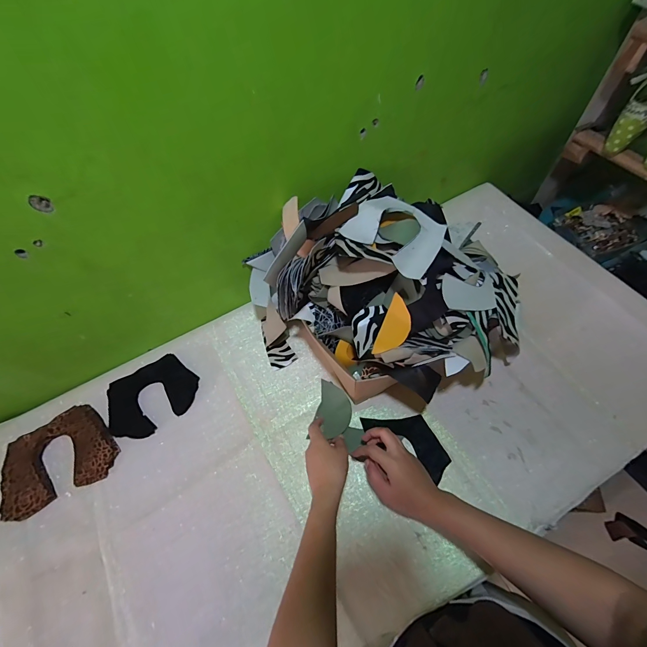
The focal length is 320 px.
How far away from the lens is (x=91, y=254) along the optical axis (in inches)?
18.17

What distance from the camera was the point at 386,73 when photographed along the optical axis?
0.48m

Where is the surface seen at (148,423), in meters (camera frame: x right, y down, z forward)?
(-0.316, 0.180, 0.582)

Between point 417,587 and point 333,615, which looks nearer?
point 333,615

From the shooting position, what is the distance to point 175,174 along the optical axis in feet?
1.44

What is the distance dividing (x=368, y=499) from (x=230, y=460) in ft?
0.77

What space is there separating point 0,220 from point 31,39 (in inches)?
7.44

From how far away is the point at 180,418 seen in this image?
583 mm

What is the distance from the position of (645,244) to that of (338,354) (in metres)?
0.85

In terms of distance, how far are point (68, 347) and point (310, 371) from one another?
0.41 meters

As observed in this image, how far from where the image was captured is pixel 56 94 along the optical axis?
328mm

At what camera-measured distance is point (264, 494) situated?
0.52 m

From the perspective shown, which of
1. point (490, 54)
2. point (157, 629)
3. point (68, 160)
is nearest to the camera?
point (68, 160)

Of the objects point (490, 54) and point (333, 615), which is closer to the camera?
point (333, 615)

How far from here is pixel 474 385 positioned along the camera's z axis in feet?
1.90

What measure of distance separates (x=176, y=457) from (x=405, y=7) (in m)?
0.76

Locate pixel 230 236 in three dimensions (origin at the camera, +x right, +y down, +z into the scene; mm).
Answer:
(-160, -150, 554)

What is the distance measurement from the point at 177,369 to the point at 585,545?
132.3 cm

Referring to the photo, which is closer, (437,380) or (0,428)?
(437,380)

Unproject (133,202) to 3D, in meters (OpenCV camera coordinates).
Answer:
(-0.260, -0.166, 0.443)

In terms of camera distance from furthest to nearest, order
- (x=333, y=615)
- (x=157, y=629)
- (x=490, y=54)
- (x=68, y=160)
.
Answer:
(x=490, y=54)
(x=157, y=629)
(x=68, y=160)
(x=333, y=615)

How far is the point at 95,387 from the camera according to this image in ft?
2.02

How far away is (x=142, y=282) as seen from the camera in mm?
543
